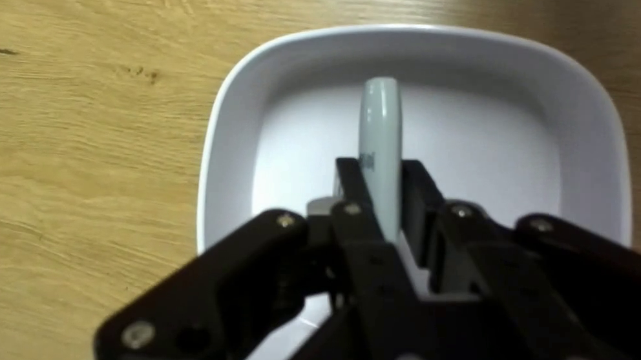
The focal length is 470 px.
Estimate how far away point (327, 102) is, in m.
0.264
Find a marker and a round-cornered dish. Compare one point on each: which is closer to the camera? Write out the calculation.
Marker: at (380, 114), depth ≈ 16.7 cm
Round-cornered dish: at (481, 140), depth ≈ 24.5 cm
Compare the depths: 16.7 < 24.5
Closer: marker
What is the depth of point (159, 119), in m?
0.296
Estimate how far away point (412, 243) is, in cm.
15.0
